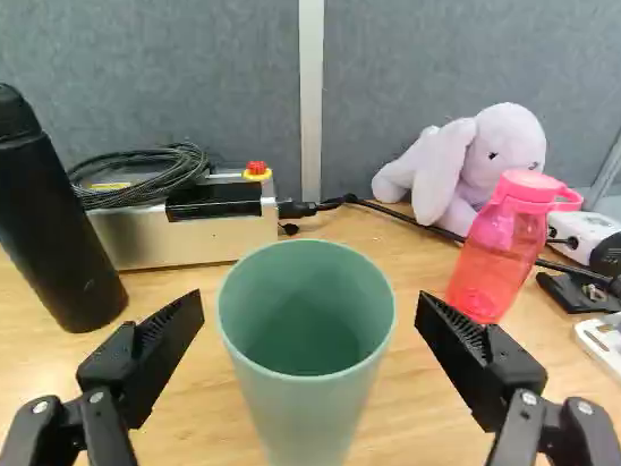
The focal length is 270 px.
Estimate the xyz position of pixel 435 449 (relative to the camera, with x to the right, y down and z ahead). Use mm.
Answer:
(103, 179, 217)

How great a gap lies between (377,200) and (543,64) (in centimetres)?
44.9

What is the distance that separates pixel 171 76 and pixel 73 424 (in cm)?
51.7

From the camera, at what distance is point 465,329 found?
0.135 metres

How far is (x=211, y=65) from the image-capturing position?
1.515ft

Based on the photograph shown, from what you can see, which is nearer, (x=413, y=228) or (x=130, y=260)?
(x=130, y=260)

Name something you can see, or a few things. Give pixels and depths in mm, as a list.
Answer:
- table (193,417): 236 mm

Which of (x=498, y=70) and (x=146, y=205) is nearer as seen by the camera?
(x=146, y=205)

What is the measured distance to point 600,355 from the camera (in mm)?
275

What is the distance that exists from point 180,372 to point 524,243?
0.366m

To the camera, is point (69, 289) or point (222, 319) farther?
point (69, 289)

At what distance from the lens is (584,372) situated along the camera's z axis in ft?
0.881

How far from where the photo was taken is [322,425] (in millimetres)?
123

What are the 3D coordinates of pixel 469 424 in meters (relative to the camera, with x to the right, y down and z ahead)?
(0.140, 0.169, 0.232)

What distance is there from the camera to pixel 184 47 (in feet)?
1.447

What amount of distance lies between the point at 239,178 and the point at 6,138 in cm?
25.5

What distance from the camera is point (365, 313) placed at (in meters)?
0.165

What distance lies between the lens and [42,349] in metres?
0.287
